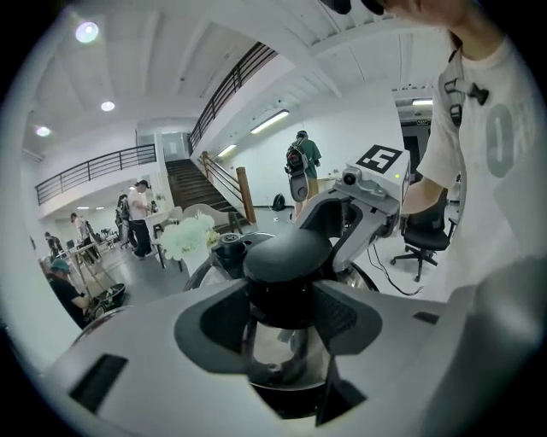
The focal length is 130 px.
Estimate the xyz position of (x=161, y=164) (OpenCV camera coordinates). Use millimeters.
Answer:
(-1860, -864, 1593)

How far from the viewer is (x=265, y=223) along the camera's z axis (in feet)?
9.47

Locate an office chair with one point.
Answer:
[423, 233]

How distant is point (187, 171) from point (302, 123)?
4068 millimetres

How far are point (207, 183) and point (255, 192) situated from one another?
165.5cm

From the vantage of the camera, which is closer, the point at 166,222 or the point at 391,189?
the point at 391,189

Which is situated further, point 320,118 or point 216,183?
point 216,183

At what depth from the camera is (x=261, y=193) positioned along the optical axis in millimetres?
4325

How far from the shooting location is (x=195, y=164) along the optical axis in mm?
4561

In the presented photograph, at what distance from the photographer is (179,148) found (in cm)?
471.8

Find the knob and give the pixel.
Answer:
(286, 255)

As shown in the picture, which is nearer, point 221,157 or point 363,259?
point 363,259

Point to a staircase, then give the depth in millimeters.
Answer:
[192, 183], 3530 millimeters

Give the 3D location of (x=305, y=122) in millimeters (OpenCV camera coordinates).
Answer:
(661, -2204, 2556)

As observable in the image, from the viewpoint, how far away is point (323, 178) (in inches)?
94.89

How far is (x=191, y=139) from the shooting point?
4.58 m

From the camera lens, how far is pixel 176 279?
1262 mm

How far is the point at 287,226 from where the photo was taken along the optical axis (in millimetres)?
2453

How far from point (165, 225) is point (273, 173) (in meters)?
2.99

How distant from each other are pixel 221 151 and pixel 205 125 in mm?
1123
